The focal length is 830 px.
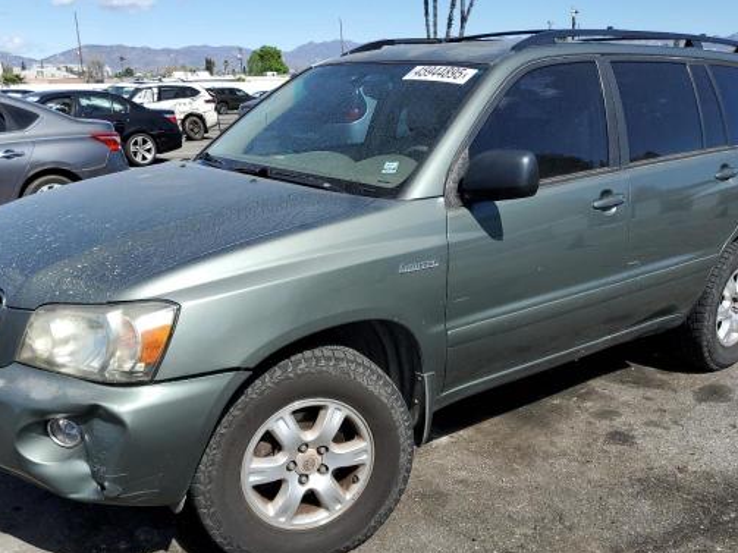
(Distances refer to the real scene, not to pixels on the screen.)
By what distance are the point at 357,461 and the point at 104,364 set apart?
3.18ft

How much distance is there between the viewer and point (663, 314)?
4244 millimetres

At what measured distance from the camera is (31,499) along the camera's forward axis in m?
3.31

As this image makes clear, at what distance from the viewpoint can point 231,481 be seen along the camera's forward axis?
2.62 metres

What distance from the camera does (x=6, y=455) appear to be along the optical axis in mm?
2490

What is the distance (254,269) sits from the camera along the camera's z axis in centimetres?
259

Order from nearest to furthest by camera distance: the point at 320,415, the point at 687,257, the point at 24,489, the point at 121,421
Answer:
the point at 121,421 < the point at 320,415 < the point at 24,489 < the point at 687,257

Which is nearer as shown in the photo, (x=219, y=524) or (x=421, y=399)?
(x=219, y=524)

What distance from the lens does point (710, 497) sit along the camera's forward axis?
3392mm

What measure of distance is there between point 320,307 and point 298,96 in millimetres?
1674

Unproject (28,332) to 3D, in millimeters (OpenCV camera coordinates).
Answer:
(-1032, 169, 2498)

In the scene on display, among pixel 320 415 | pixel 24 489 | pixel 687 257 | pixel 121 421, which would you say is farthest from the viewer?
pixel 687 257

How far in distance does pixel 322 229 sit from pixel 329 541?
1.09 meters

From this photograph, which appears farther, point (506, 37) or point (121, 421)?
point (506, 37)

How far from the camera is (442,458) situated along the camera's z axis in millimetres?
3704

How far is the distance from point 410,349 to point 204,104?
20.6 metres

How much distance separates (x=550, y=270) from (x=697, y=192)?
3.82 feet

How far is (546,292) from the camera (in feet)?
11.3

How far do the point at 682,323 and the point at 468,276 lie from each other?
197cm

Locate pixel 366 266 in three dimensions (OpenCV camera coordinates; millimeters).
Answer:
(-10, -35, 2824)

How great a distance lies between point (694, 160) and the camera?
413 cm

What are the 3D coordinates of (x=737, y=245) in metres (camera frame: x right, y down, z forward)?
(2.01, -0.17, 4.54)
